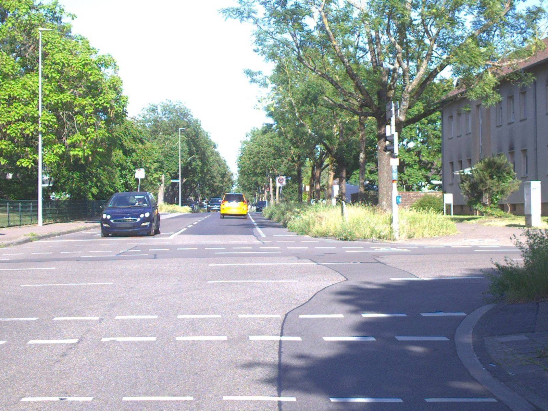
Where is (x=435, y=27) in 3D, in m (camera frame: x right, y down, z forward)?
(4.81, -5.24, 34.96)

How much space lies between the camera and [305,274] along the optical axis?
20.0 m

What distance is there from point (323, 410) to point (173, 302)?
741cm

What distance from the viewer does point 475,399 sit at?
28.1 feet

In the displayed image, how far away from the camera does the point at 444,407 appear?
8215 mm

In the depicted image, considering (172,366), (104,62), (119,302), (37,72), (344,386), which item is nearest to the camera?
(344,386)

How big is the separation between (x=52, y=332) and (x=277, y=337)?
2439 mm

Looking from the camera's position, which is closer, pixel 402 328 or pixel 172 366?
pixel 172 366

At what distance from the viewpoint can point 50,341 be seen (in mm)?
11414

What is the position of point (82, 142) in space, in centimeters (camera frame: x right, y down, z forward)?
(-867, -282, 5304)

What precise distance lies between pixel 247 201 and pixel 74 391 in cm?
6249

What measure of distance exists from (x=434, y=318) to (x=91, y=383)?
18.0ft

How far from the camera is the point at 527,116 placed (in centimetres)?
5776

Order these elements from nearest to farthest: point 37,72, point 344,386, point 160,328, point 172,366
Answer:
point 344,386 → point 172,366 → point 160,328 → point 37,72

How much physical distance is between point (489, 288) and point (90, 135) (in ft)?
124

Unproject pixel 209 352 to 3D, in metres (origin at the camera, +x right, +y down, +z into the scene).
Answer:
(-0.59, 1.33, 10.70)

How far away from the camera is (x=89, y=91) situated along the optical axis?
52.9 meters

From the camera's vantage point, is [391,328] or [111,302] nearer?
[391,328]

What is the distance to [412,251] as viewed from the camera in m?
27.0

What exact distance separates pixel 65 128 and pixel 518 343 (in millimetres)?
42845

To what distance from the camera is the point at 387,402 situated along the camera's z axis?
27.5 feet

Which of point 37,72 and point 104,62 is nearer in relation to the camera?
point 104,62

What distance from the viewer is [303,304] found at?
15.1 metres
